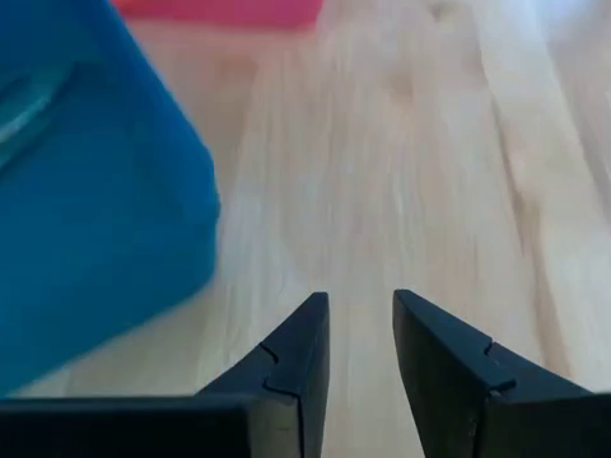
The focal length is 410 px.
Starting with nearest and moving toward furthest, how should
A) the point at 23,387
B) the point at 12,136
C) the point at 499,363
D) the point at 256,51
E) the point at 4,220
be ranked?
1. the point at 499,363
2. the point at 23,387
3. the point at 4,220
4. the point at 12,136
5. the point at 256,51

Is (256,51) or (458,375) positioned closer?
(458,375)

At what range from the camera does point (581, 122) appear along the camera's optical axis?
0.766 feet

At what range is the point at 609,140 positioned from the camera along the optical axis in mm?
227

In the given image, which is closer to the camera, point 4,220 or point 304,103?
point 4,220

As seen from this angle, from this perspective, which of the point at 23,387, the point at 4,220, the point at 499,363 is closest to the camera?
the point at 499,363

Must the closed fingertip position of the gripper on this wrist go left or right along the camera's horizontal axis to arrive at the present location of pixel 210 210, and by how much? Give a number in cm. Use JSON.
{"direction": "left", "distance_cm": 4.5}

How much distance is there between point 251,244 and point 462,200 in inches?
4.19

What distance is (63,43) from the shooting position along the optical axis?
0.231 meters

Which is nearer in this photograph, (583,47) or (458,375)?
(458,375)

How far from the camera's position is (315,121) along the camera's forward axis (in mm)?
227

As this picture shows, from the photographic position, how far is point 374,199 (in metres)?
0.203

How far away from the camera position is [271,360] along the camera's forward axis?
0.068 metres

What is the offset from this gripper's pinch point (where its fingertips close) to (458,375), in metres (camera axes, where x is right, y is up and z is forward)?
(0.011, -0.004, -0.043)

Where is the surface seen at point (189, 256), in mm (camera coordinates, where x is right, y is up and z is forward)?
(-41, -10, 148)

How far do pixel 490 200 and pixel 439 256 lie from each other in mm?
45

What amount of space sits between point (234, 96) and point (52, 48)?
0.103m

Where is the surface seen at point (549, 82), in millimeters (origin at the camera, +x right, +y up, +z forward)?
(151, 91, 250)

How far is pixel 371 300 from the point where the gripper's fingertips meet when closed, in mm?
70

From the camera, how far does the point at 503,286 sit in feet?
0.593

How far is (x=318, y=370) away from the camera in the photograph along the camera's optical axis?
74 mm

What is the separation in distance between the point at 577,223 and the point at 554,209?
12 millimetres

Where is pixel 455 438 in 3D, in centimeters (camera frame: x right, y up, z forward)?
(2.5, -3.6, 6.8)

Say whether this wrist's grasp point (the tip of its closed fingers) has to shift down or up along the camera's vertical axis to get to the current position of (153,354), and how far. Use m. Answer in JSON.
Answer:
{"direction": "down", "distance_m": 0.029}

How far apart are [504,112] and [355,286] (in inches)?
5.66

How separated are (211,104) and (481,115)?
15.3 centimetres

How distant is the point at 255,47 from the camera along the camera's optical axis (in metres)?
0.256
